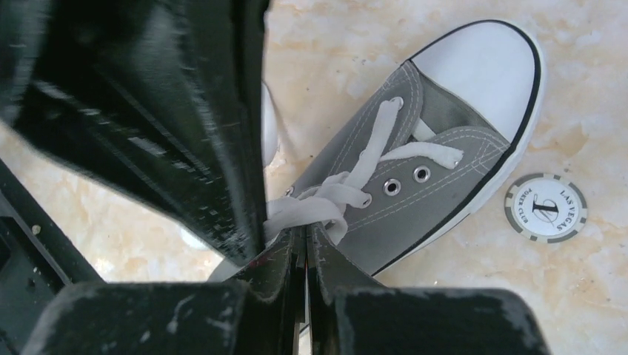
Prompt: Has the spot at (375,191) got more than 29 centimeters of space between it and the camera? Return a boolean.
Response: false

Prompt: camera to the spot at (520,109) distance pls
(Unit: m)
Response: 0.164 meters

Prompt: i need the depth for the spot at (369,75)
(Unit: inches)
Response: 9.0 inches

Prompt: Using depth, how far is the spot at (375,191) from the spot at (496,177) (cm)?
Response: 6.8 centimeters

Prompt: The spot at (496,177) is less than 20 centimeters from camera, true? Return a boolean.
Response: true

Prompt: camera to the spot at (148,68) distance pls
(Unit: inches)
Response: 3.1 inches

